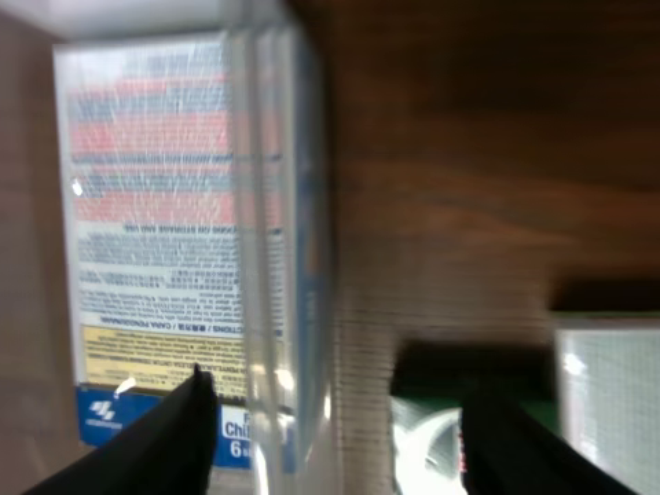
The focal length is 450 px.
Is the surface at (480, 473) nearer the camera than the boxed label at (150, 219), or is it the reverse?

It's the surface at (480, 473).

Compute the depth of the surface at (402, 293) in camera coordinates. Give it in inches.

Looks like 7.5 inches.

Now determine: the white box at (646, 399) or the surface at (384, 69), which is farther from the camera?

It's the surface at (384, 69).

